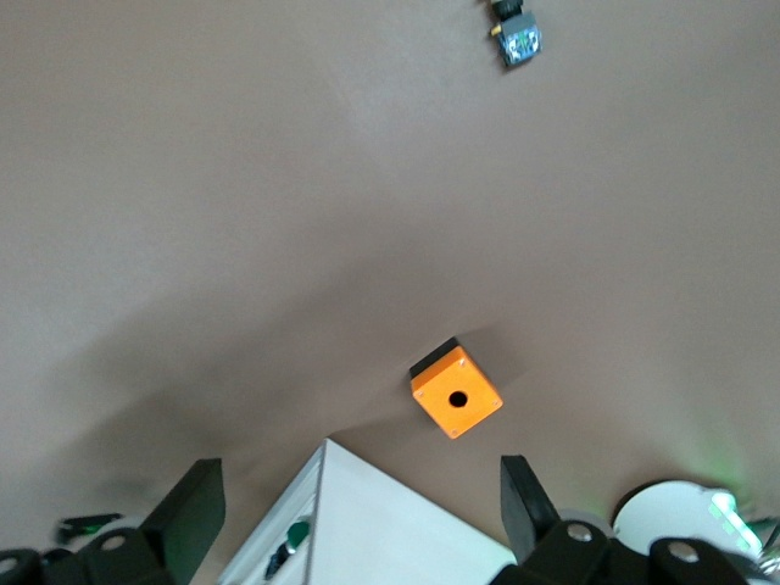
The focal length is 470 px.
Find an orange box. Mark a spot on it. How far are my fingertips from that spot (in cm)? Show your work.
Where the fingertips would meet: pixel (361, 466), depth ≈ 16.4 cm
Orange box: pixel (451, 386), depth ≈ 52.5 cm
Ahead = object depth - fingertip depth = 52.5 - 16.4 = 36.1 cm
Right of the fingertips ≈ 7.6 cm
Down from the fingertips ≈ 4.3 cm
Straight-line distance = √(ahead² + right² + down²) = √(36.1² + 7.6² + 4.3²) = 37.1 cm
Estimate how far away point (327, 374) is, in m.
0.582
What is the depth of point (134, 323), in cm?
55.6
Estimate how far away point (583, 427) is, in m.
0.616
